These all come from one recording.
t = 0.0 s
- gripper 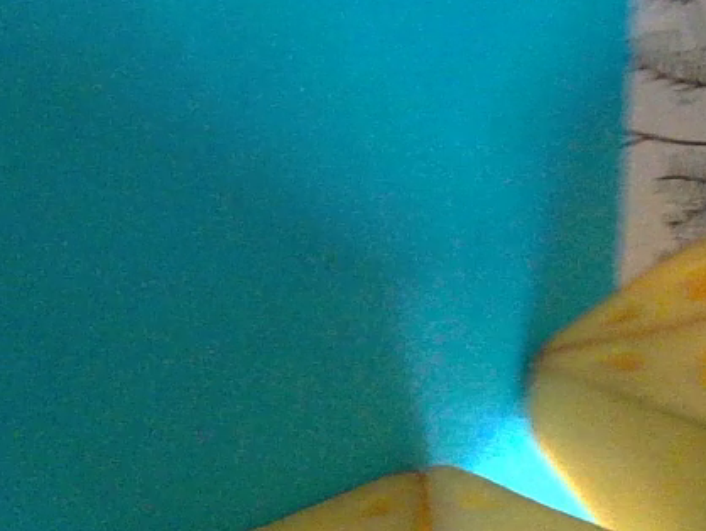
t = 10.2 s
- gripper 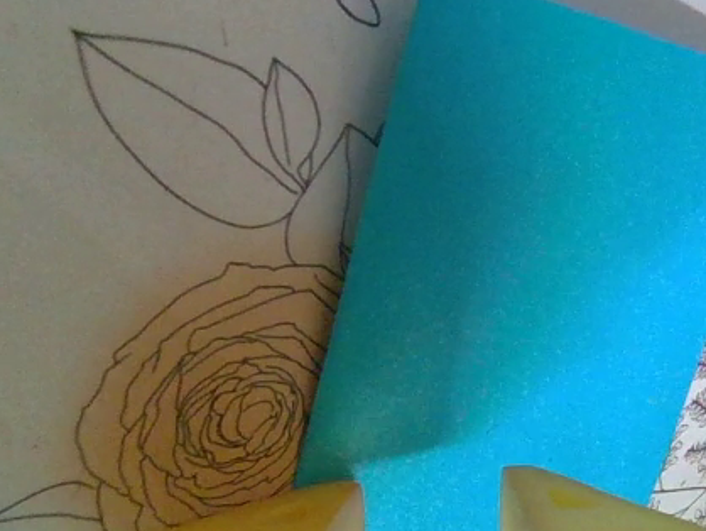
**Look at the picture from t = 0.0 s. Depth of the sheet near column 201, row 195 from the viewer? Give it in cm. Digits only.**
6.2

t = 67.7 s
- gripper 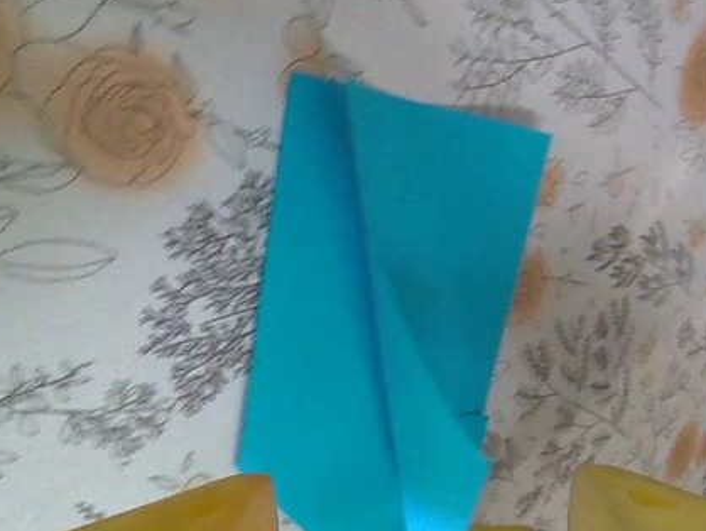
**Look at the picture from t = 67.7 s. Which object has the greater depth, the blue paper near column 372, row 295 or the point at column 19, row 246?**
blue paper near column 372, row 295

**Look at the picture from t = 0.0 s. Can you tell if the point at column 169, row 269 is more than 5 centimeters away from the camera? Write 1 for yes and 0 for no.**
1

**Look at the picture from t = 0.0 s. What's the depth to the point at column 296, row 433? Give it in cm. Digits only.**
7.7

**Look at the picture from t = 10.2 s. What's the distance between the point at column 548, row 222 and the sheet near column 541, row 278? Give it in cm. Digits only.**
0.9

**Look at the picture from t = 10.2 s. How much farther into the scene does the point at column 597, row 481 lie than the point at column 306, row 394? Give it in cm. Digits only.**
3.9

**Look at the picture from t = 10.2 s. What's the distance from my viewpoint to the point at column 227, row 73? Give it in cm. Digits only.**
6.3

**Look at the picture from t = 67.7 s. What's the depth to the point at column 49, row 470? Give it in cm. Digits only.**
14.3

